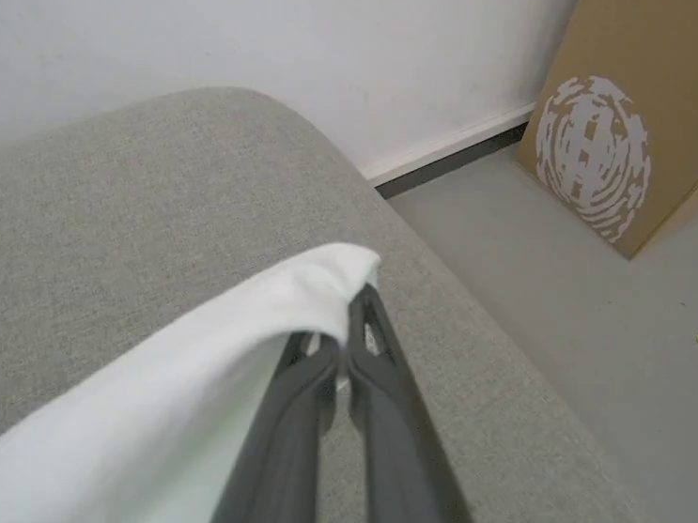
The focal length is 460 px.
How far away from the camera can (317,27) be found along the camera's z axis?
0.465 meters

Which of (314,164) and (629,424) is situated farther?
(629,424)

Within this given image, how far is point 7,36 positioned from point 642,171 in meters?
0.686

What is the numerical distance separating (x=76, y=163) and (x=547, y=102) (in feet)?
2.055

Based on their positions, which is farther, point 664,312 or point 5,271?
point 664,312

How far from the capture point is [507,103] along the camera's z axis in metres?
0.743

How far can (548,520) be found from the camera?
19.0 cm

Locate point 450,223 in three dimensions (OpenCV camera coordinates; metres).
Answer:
(0.152, -0.057, 0.698)

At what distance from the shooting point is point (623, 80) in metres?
0.555

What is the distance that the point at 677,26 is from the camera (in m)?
0.470

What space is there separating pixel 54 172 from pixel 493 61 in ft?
1.904

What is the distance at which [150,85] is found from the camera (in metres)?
0.421

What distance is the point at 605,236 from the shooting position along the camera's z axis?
67.9 centimetres

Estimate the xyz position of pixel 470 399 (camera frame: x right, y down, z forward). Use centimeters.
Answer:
(5.5, 6.3, 21.7)

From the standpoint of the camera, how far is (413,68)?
580mm

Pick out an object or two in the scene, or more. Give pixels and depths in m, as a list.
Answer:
- brown cardboard box (686, 60): 0.481 m

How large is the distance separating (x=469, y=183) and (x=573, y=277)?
0.214 metres
